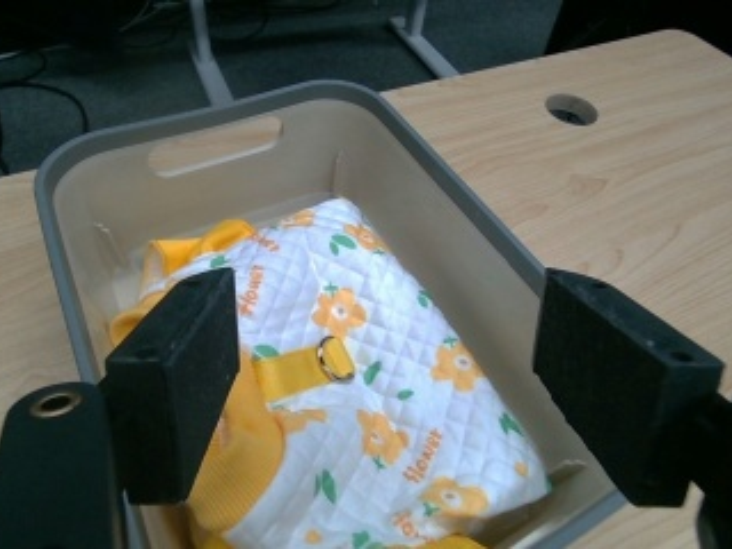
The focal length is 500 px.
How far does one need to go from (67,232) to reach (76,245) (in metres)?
0.01

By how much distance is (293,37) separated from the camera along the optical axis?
5.580ft

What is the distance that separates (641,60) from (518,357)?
451 millimetres

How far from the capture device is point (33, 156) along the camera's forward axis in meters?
1.21

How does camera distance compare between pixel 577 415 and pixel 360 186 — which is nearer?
pixel 577 415

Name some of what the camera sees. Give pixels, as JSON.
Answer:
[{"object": "small metal ring", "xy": [332, 355]}]

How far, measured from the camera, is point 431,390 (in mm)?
249

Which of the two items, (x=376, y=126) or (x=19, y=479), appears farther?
(x=376, y=126)

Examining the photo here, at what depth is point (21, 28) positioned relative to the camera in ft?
4.76

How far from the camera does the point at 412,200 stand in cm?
29.8

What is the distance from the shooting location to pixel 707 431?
0.224ft

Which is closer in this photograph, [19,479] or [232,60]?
[19,479]

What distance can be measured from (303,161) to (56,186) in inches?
5.85

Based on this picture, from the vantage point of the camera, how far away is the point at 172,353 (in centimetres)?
6.9

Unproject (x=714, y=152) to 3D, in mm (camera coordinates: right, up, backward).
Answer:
(310, 109, -456)

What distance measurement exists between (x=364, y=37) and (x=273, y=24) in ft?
1.07

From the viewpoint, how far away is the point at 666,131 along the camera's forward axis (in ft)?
1.53

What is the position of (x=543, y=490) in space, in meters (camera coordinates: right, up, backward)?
(0.079, -0.096, -0.224)
